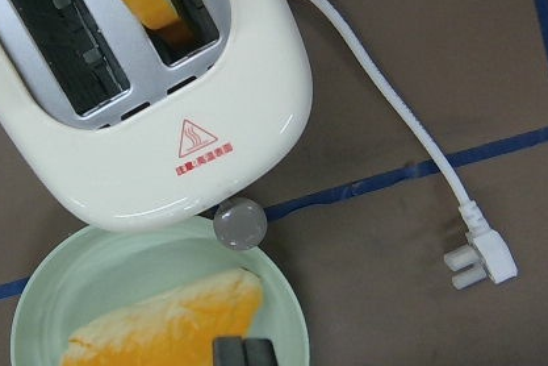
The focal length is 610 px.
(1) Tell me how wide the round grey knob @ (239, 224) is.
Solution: 2.2 cm
